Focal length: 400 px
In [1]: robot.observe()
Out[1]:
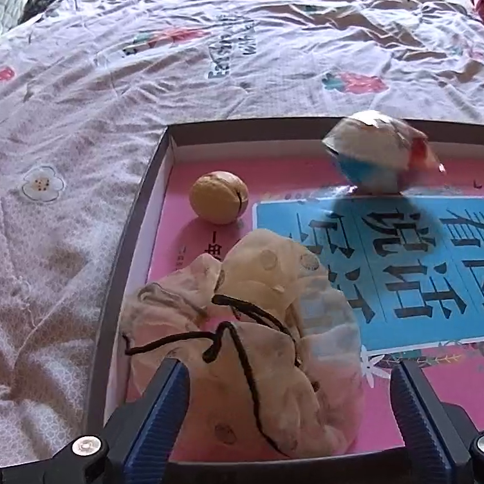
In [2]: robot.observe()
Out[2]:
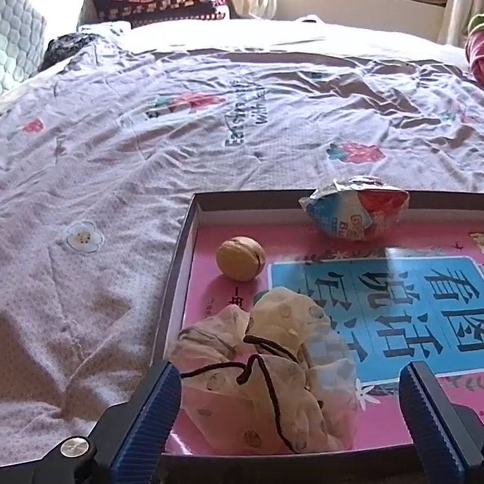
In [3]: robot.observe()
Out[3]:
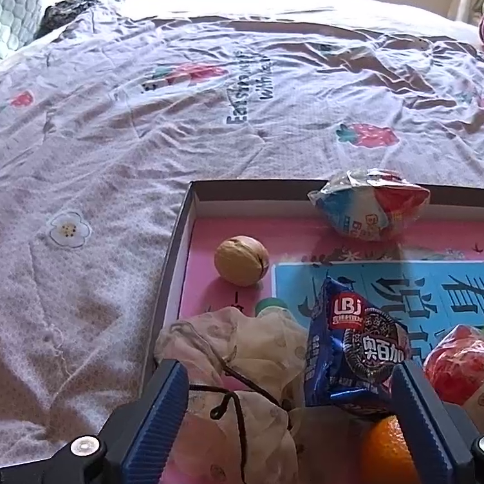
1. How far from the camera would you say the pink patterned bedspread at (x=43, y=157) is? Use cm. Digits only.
32.1
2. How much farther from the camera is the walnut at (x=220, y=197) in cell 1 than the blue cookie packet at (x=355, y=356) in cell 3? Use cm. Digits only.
5.0
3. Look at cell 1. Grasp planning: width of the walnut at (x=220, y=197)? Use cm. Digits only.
3.3
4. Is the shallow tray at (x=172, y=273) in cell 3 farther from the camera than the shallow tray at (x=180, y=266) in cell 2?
No
